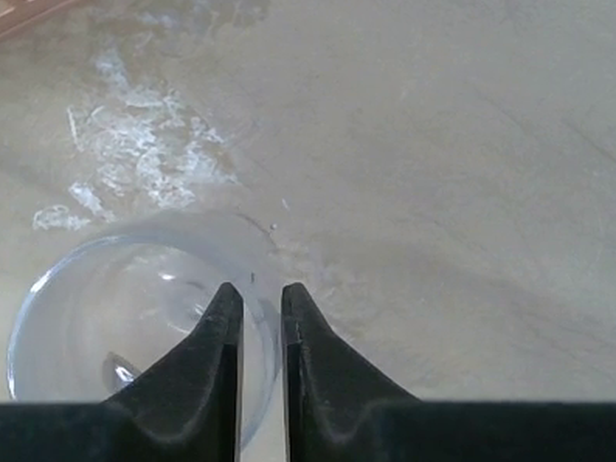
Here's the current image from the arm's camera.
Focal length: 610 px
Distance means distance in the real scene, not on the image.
The Euclidean distance from pixel (78, 341) to pixel (576, 256) measures 25.3 centimeters.
Seen from the camera, pixel (56, 262) lies at a depth of 32.2 centimeters.
The estimated depth of pixel (100, 30) from the camera is 31.8 centimeters.
Pixel (321, 334) has a depth from the camera of 10.8 centimeters.
Pixel (78, 341) has a depth from the camera of 31.8 centimeters.
